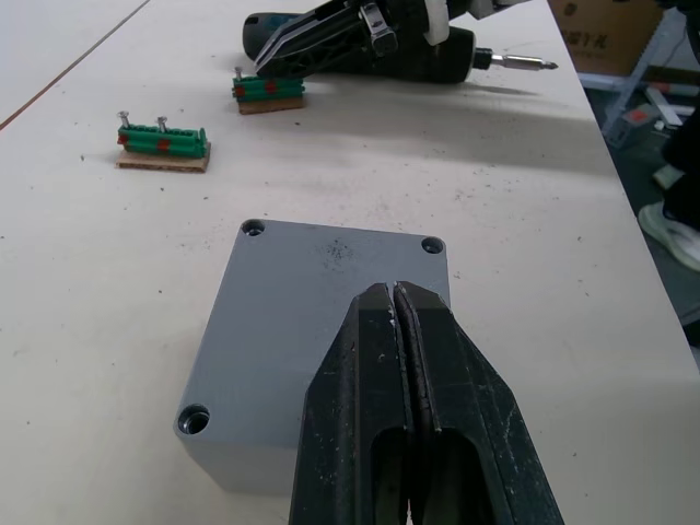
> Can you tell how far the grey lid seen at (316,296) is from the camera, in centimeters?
12.8 cm
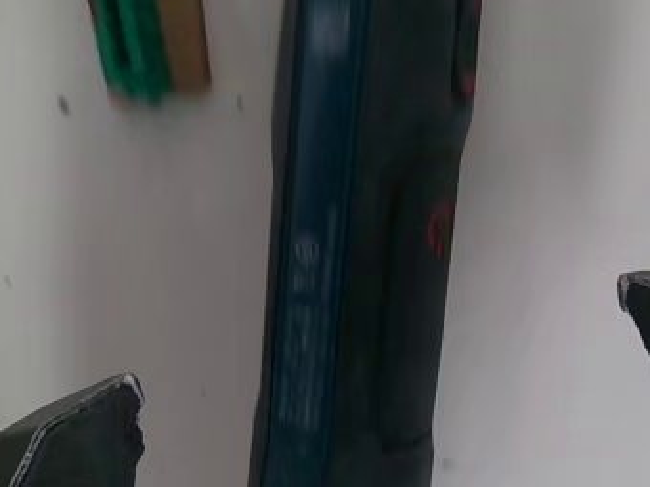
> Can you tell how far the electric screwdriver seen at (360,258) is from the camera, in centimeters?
12.7 cm
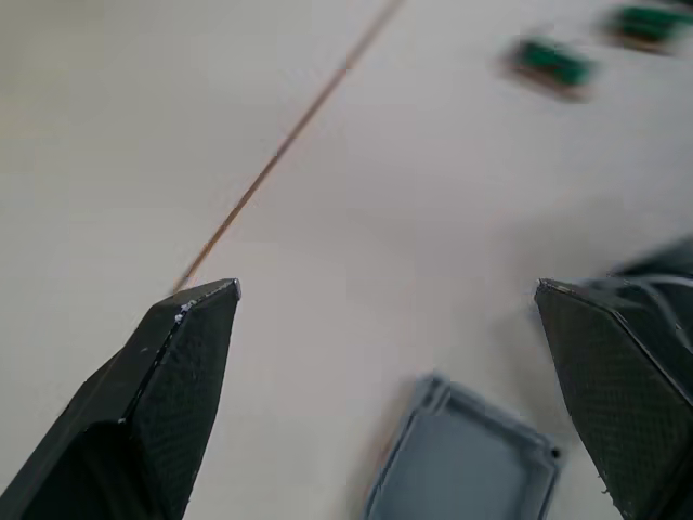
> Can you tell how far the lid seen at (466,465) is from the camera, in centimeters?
17.9 cm
